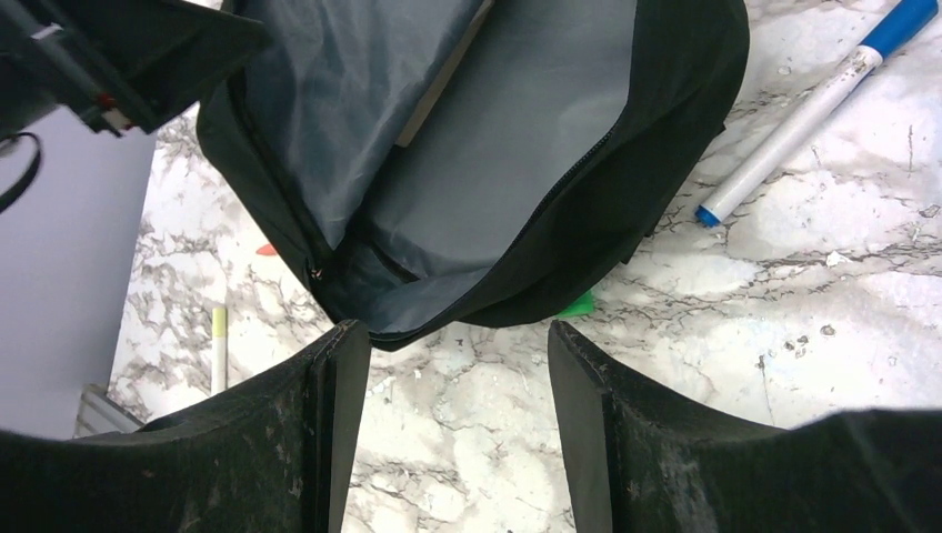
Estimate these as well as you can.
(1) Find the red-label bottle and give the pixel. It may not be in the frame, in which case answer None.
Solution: None
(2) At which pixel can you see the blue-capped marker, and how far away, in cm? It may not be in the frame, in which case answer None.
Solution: <800, 111>, 25 centimeters
